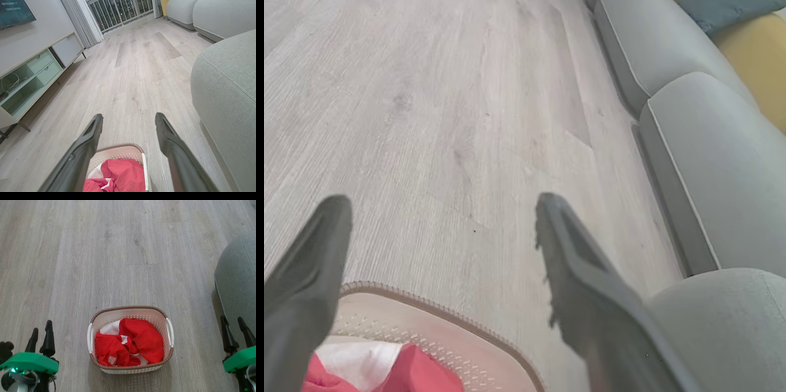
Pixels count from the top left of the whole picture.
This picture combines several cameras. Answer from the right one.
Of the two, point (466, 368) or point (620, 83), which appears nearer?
point (466, 368)

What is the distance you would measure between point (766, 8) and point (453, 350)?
282.6 cm

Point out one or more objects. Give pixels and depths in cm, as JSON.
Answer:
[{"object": "basket", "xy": [498, 366], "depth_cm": 58.2}]

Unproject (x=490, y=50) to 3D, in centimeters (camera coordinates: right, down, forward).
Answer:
(-11.9, -48.8, 151.7)

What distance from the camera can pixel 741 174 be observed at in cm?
142.9

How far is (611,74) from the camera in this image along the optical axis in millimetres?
2343

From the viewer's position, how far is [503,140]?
3.963 ft

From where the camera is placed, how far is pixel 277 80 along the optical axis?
77.0 centimetres

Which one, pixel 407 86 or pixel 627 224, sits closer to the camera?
pixel 407 86

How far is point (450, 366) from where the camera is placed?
0.59 m

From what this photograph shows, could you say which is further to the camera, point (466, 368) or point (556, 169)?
point (556, 169)

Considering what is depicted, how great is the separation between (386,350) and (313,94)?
0.54m

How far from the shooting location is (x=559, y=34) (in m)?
2.21

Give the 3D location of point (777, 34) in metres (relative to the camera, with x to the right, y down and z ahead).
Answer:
(1.297, -0.843, 2.501)

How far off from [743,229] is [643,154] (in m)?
0.61

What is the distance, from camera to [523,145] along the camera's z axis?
126.2 cm

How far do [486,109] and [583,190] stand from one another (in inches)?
13.98

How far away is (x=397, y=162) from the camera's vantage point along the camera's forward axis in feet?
2.84
